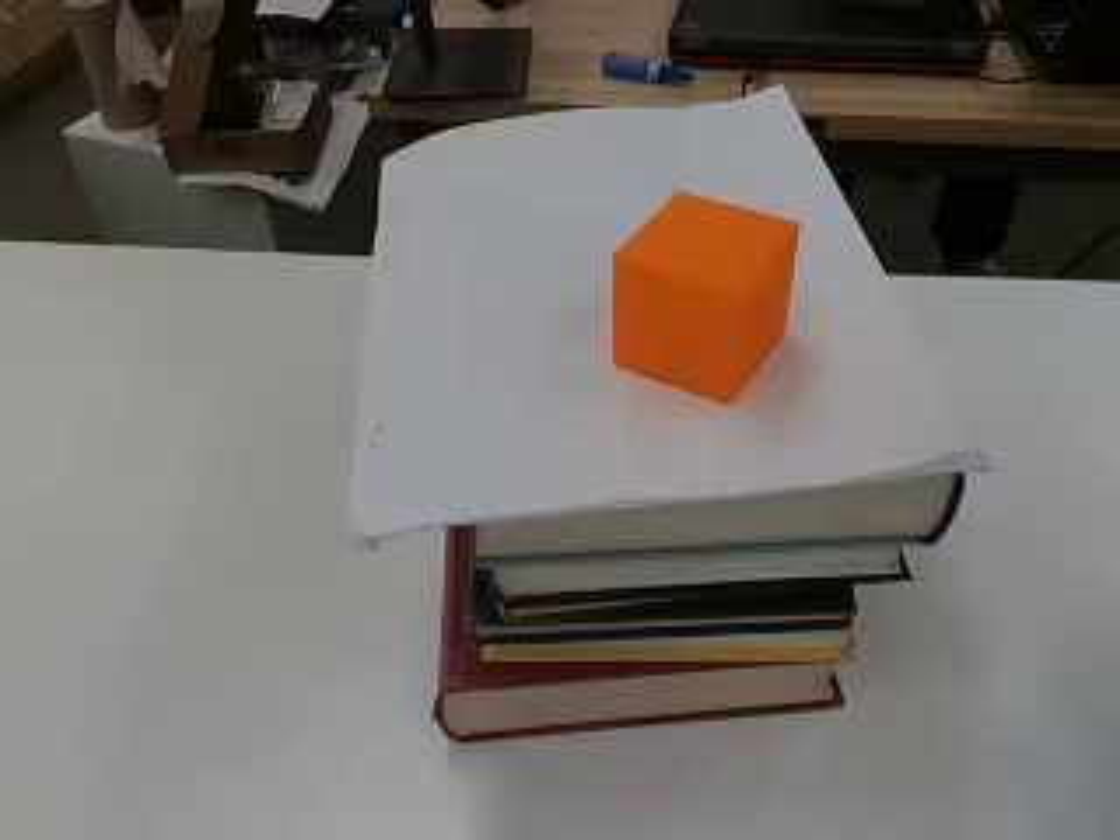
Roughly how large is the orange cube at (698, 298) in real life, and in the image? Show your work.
Real span ≈ 6.8 cm
Opposite edges: (677, 385), (722, 205)
Apparent span = √((722 − 677)² + (385 − 205)²) = 186 px
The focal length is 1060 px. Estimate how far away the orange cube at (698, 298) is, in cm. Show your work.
Distance from the camera = focal length × real span ÷ apparent span = 1060 × 6.8 ÷ 186 = 38.8 cm
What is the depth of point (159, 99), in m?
1.643
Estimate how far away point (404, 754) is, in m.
0.473
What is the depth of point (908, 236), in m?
2.069
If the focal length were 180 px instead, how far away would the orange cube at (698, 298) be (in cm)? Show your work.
Distance from the camera = focal length × real span ÷ apparent span = 180 × 6.8 ÷ 186 = 6.6 cm
